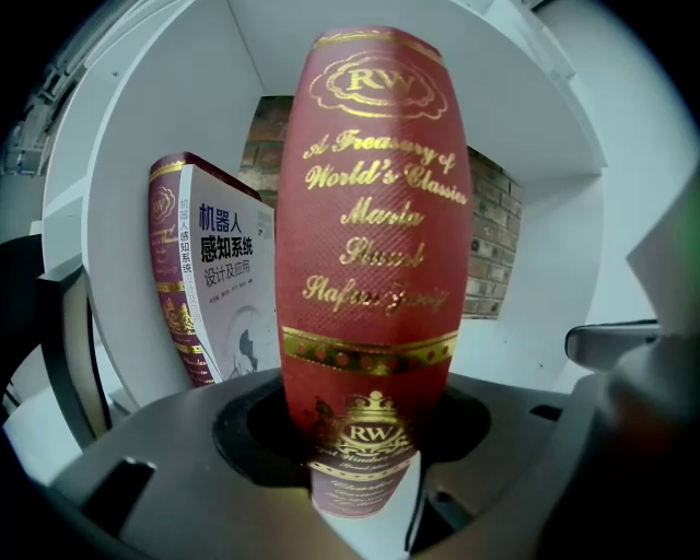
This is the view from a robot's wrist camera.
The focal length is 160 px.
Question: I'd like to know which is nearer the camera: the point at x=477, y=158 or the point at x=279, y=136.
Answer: the point at x=279, y=136

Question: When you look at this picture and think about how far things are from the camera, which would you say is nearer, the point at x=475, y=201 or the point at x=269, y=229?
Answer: the point at x=269, y=229

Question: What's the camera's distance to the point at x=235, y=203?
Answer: 14.4 cm

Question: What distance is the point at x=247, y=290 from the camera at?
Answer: 17.8 cm

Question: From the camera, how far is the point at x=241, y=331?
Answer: 15.7 cm

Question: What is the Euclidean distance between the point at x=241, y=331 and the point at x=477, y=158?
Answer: 67.0 cm

